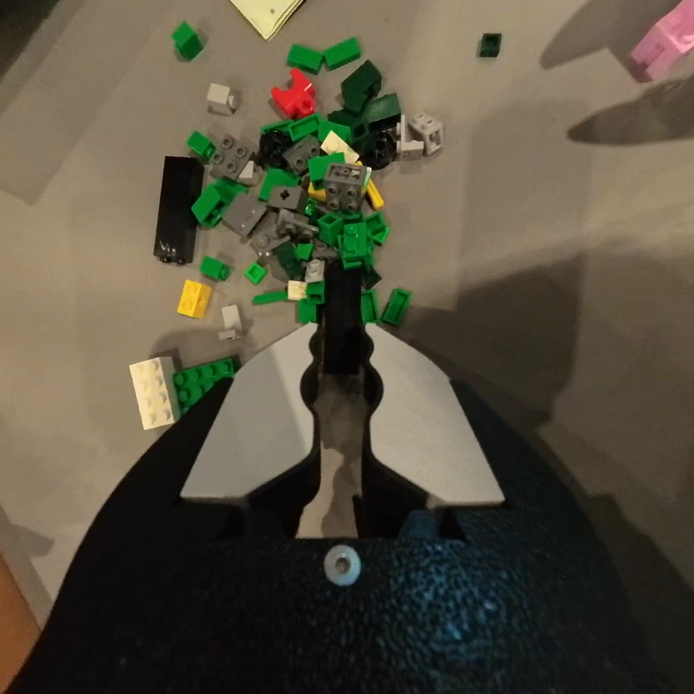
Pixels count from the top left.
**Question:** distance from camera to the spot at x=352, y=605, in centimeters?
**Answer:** 4.5cm

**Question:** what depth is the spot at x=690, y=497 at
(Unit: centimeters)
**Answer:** 13.6cm

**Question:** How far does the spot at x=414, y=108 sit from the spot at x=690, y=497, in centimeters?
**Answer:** 20.8cm

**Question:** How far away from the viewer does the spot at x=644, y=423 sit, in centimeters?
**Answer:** 13.7cm

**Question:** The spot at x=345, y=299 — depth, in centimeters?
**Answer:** 13.7cm

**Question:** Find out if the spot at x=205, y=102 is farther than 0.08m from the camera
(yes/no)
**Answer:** yes

